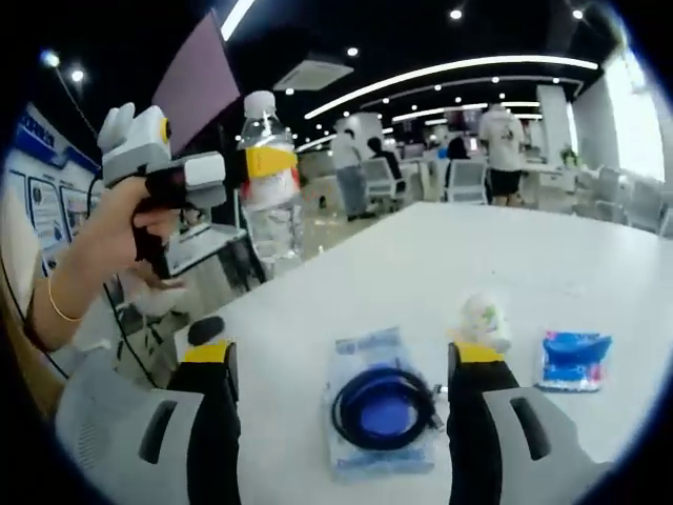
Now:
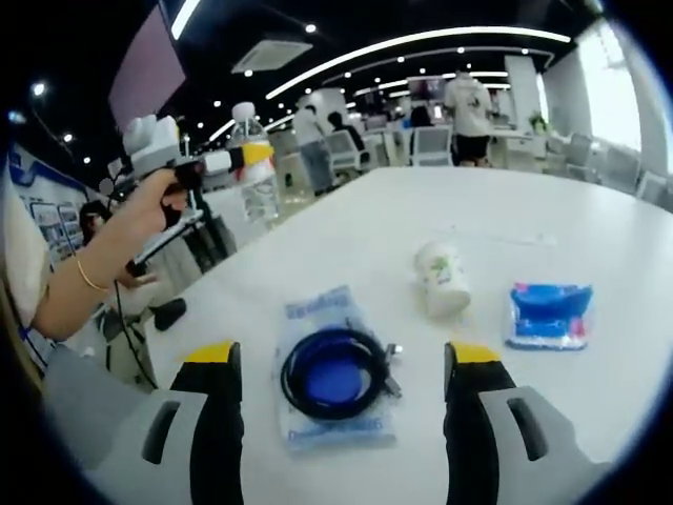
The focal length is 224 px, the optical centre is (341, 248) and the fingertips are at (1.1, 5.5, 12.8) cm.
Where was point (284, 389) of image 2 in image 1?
[334, 421]
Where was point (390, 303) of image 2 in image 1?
[436, 346]
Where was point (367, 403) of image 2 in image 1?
[413, 437]
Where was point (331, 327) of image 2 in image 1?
[382, 366]
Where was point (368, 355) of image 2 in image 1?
[416, 393]
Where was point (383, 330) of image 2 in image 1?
[430, 371]
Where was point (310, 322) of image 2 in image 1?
[361, 359]
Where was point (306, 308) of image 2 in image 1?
[357, 345]
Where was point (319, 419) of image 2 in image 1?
[366, 449]
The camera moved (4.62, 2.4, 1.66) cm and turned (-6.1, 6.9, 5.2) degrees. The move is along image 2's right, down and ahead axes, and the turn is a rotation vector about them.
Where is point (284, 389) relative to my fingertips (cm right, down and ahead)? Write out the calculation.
Same point in image 1: (334, 421)
Lens distortion: too large to triangulate
Depth ≈ 20.3 cm
Right of the camera ≈ -6.2 cm
Down from the camera ≈ 15.4 cm
From the fingertips = (right, down, depth) - fingertips = (-6.2, 15.4, 20.3) - (1.1, 5.5, 12.8) = (-7.3, 9.9, 7.5) cm
Would closing now pinch that exact spot? no
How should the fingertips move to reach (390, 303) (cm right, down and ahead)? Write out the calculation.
Same point in image 1: (436, 346)
Lens distortion: too large to triangulate
Depth ≈ 29.9 cm
Right of the camera ≈ 6.9 cm
Down from the camera ≈ 7.7 cm
From the fingertips = (right, down, depth) - fingertips = (6.9, 7.7, 29.9) - (1.1, 5.5, 12.8) = (5.8, 2.2, 17.1) cm
Would closing now pinch that exact spot? no
